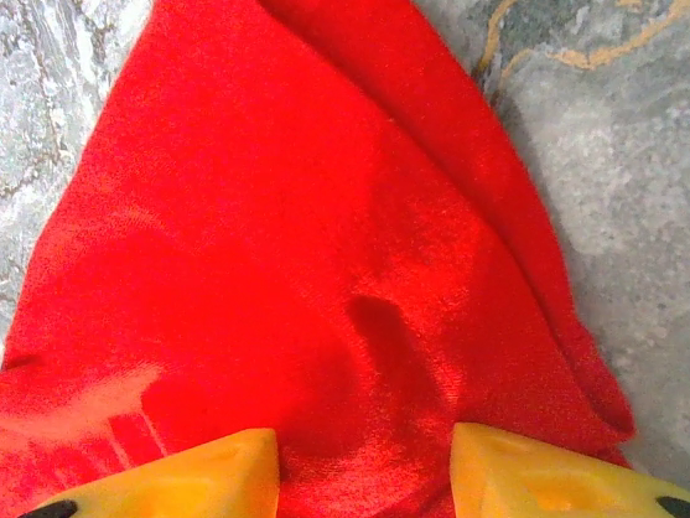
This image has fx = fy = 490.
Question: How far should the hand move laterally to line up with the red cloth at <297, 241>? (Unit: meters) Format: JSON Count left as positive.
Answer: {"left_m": 0.013}

